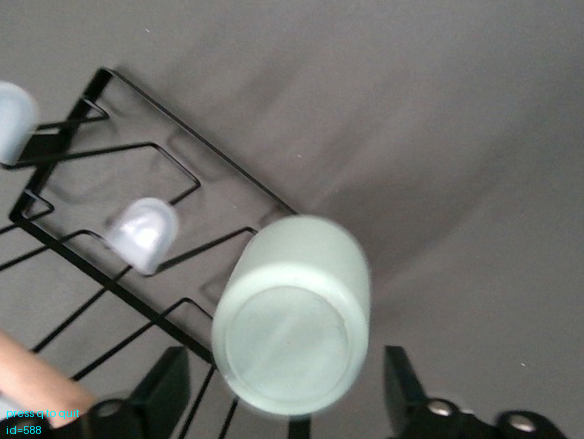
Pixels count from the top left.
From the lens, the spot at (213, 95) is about 11.1 inches away.
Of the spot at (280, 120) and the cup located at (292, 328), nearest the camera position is the cup located at (292, 328).
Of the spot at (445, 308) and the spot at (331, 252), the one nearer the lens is the spot at (331, 252).
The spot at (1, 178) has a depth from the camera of 11.7 inches.
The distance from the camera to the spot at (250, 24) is 10.7 inches.
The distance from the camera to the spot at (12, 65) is 11.1 inches.
